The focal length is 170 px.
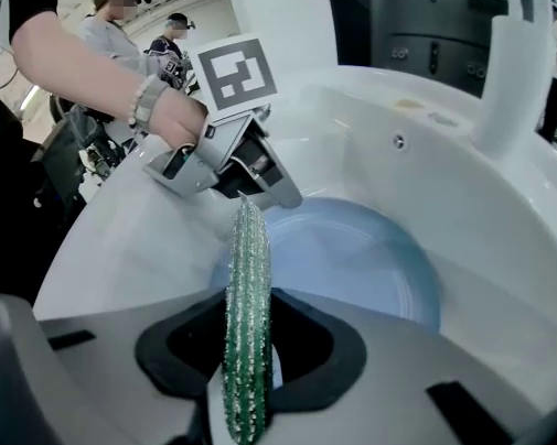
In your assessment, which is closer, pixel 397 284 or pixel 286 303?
pixel 286 303

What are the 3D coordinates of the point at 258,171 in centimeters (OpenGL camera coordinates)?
(-2.0, 5.3, -16.5)

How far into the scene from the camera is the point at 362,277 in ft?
0.632

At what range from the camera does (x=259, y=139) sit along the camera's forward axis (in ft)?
0.465

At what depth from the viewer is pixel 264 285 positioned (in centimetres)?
8.9

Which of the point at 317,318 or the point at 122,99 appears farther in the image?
the point at 122,99

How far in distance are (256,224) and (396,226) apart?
19.5cm

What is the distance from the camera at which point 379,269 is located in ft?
0.626

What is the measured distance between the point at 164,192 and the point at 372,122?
28.9cm

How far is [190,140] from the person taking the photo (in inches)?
5.45

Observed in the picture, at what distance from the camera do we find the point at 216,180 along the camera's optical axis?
0.160 m

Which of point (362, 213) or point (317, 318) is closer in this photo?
point (317, 318)

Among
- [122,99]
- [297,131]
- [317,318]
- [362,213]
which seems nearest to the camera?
[317,318]

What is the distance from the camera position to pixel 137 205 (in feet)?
0.402

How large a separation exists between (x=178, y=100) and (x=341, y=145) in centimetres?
25.6

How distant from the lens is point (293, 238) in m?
0.235

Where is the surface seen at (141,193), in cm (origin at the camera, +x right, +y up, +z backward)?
(-13.6, 2.7, -13.1)

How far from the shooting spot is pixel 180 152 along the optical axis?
139 mm

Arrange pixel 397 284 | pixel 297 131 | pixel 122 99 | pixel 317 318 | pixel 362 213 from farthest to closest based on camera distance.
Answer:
pixel 297 131 > pixel 362 213 > pixel 397 284 > pixel 122 99 > pixel 317 318

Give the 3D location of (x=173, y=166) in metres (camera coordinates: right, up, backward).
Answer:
(-0.106, 0.056, -0.142)

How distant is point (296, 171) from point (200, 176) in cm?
17.7

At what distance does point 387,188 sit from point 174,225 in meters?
0.273

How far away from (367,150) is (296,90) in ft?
0.834
